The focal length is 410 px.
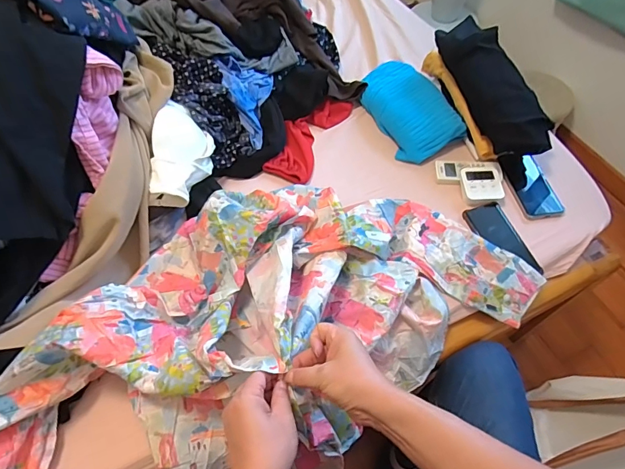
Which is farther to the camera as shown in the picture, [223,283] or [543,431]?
[543,431]

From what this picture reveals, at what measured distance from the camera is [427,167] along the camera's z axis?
0.856 meters

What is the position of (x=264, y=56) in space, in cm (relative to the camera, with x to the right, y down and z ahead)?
(-10.8, -40.5, 92.2)

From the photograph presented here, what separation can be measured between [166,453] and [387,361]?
1.148 feet

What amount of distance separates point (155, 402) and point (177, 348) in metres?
0.089

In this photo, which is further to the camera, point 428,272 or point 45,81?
point 428,272

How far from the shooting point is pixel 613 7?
124.9cm

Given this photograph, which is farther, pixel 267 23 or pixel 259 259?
pixel 267 23

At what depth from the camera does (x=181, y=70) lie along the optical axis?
2.644ft

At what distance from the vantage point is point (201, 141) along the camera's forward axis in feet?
2.540

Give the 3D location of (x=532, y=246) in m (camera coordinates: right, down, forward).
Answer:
(0.395, 0.022, 0.729)

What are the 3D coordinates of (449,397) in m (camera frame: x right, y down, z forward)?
(0.214, 0.255, 0.635)

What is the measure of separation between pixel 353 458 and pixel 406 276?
582mm

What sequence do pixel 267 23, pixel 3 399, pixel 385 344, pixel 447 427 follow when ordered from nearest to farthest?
pixel 447 427, pixel 3 399, pixel 385 344, pixel 267 23

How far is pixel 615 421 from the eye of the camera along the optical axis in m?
0.991

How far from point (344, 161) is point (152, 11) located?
507 millimetres

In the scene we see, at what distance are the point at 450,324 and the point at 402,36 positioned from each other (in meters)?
0.797

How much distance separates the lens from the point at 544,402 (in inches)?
41.29

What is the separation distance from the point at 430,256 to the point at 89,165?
0.570m

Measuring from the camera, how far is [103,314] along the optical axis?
1.884 feet

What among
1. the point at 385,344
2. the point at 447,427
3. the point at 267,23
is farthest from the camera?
the point at 267,23

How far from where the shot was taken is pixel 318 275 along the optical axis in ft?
2.060

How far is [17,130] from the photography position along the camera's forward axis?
532 mm
